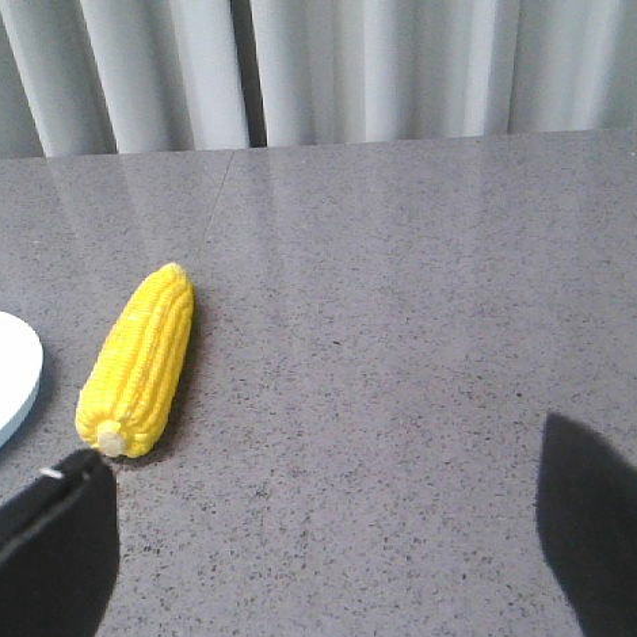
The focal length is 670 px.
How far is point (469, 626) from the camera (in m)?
0.297
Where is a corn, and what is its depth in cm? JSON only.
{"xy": [128, 392], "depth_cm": 37.2}
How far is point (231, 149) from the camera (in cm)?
77.7
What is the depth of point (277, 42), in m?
0.711
